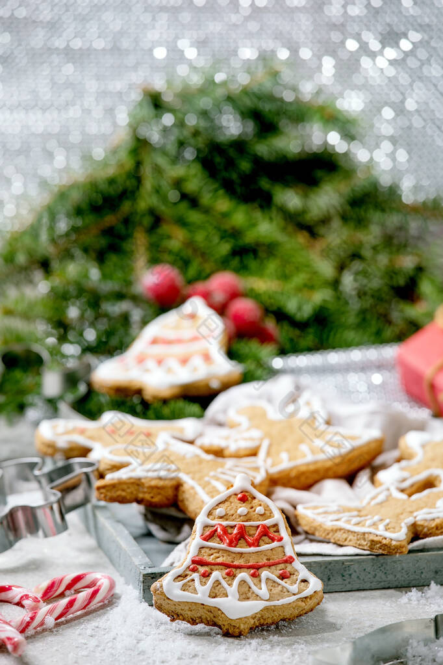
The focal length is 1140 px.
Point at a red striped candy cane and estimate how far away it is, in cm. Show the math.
Position in the image: (67, 603)
Edges: (13, 626), (112, 578)
Apparent span = √((112 − 13)² + (626 − 578)²) = 110 px
Physical span ≈ 4.5 cm
Depth = focal length × physical span ÷ apparent span = 1140 × 4.5 ÷ 110 = 46.6 cm
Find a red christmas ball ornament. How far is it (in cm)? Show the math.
Position in the image: (163, 285)
Edges: (150, 268), (176, 303)
Apparent span = √((176 − 150)² + (303 − 268)²) = 44 px
Physical span ≈ 3.1 cm
Depth = focal length × physical span ÷ apparent span = 1140 × 3.1 ÷ 44 = 80.3 cm
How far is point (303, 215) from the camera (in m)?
0.953
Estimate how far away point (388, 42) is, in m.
0.974
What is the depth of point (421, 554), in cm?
48.9
